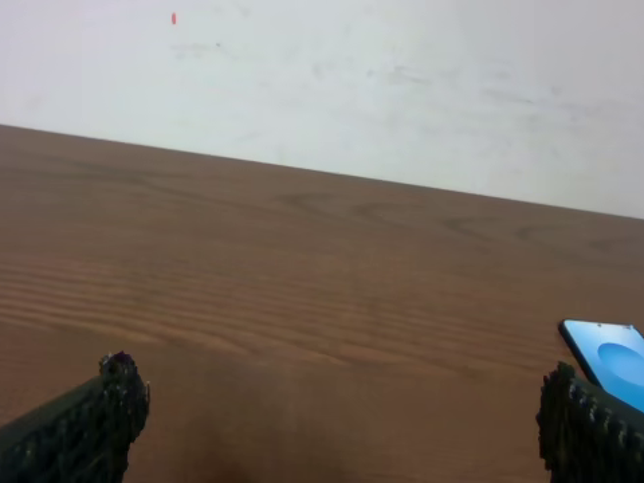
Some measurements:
Need depth of the spot at pixel (358, 193) from the camera.
Approx. 0.579 m.
Need depth of the spot at pixel (285, 262) from the camera.
Approx. 0.423 m.
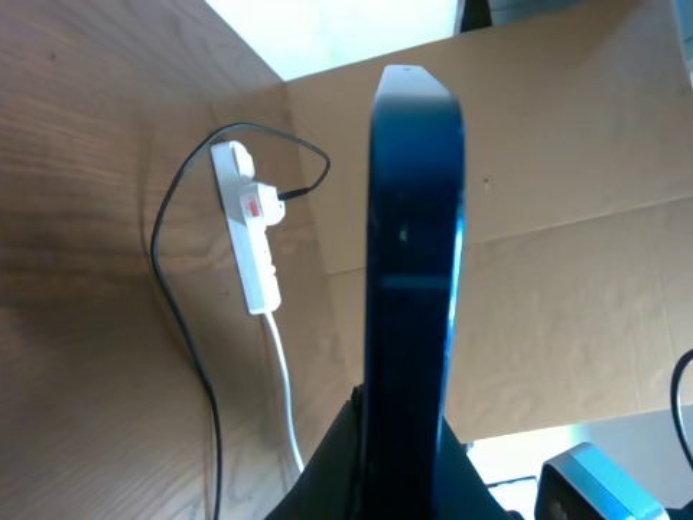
Need depth of the spot at pixel (663, 72) from the camera.
Approx. 0.806 m.
Need depth of the spot at pixel (471, 184) from the camera.
Approx. 0.913 m.
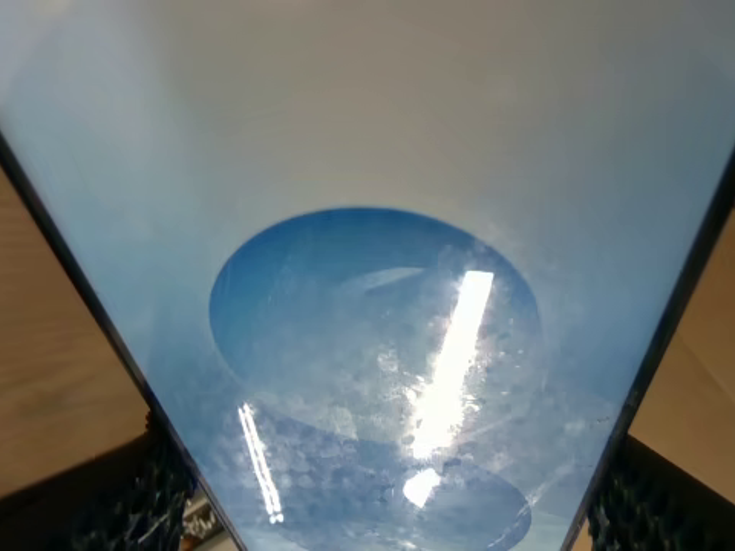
Need depth of the spot at pixel (607, 440) from the camera.
Approx. 0.080 m.
Need depth of the spot at pixel (282, 459) from the camera.
Approx. 0.091 m.
